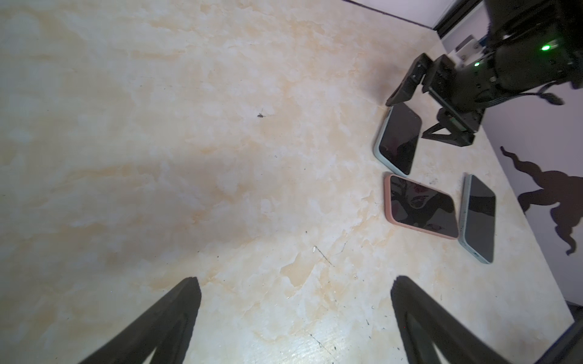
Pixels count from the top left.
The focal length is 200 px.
The approach-axis offset between the TCP and the pink-cased phone at (421, 206) is 20.9cm.
From the hand's current position, the pink-cased phone at (421, 206) is to the right.
